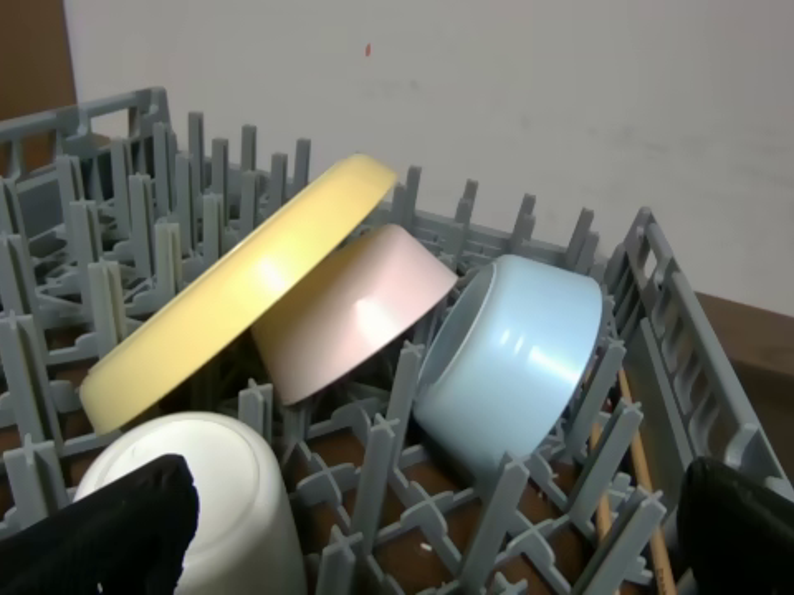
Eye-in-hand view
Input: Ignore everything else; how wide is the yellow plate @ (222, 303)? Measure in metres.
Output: Looks like 0.025 m.
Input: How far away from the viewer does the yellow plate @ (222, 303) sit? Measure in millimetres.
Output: About 184 mm.
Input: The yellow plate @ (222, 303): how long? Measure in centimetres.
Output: 15.5 cm or so.
